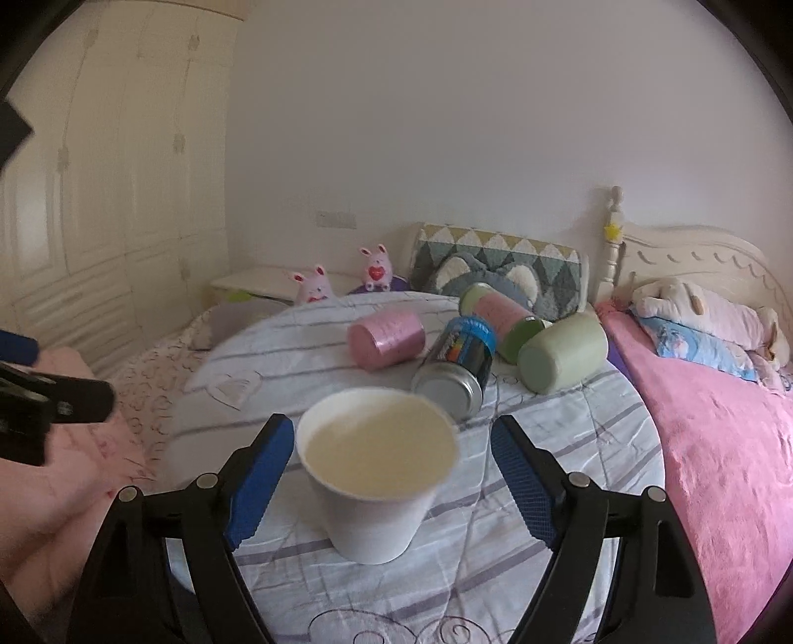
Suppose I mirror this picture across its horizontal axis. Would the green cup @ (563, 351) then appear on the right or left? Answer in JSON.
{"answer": "right"}
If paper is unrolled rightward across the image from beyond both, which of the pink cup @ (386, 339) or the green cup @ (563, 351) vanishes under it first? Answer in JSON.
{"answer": "the pink cup"}
